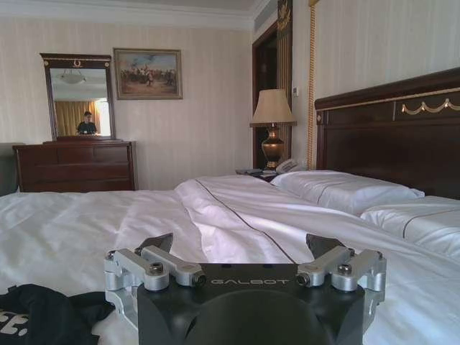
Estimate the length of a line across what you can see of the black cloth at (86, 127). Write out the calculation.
Actual size ≈ 21.3 cm
Endpoints: (77, 127), (95, 127)
Size in pixels = 95 − 77 = 18 px
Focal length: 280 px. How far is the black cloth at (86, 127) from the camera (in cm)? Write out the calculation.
Distance from the camera = focal length × actual size ÷ size in pixels = 280 × 21.3 ÷ 18 = 331.3 cm
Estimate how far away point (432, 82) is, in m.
1.223
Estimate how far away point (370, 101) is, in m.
1.587
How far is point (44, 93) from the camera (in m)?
3.228
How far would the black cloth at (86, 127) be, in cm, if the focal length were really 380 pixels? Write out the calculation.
Distance from the camera = focal length × actual size ÷ size in pixels = 380 × 21.3 ÷ 18 = 449.7 cm
